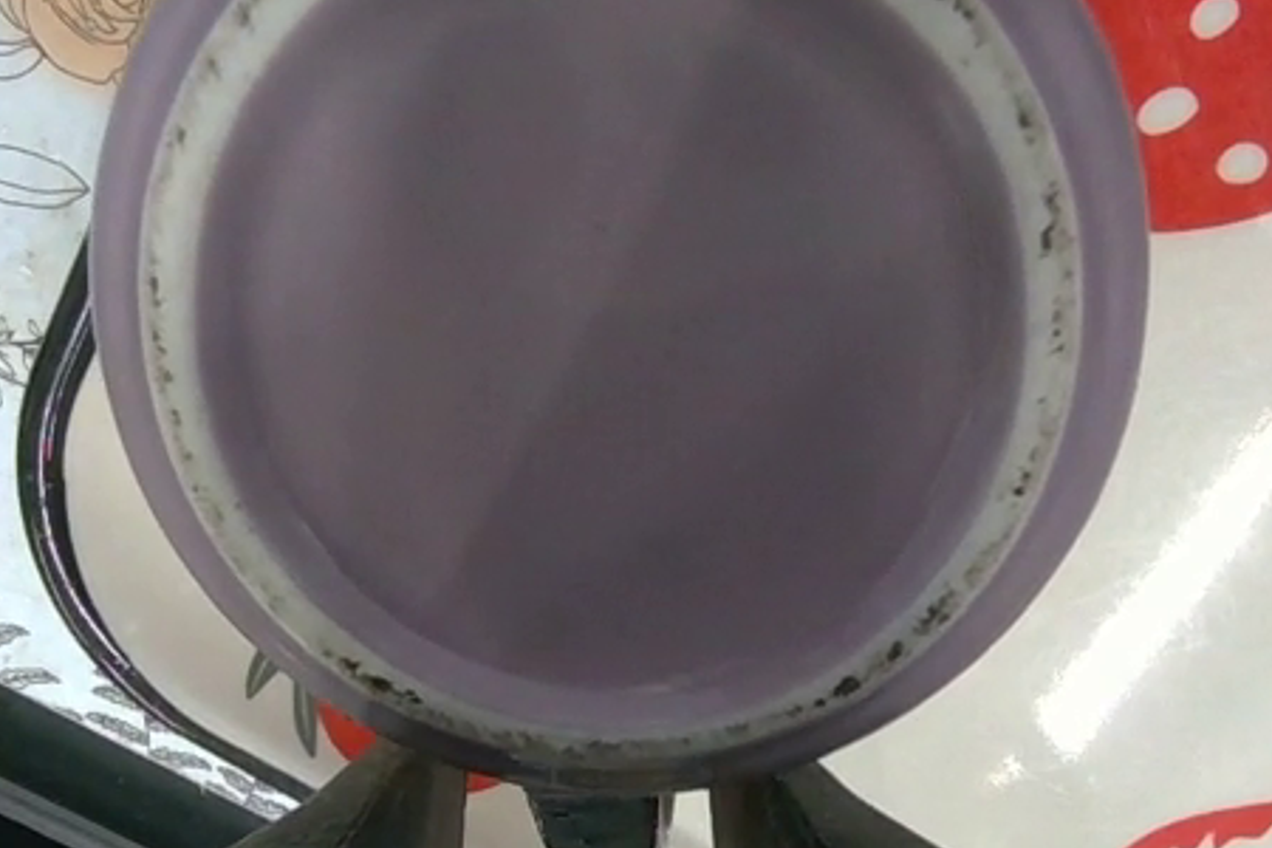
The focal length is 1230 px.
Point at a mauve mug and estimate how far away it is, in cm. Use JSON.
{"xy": [617, 252], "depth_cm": 9.0}
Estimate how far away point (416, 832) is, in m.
0.11
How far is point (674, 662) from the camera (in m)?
0.10
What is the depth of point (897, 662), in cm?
9.7
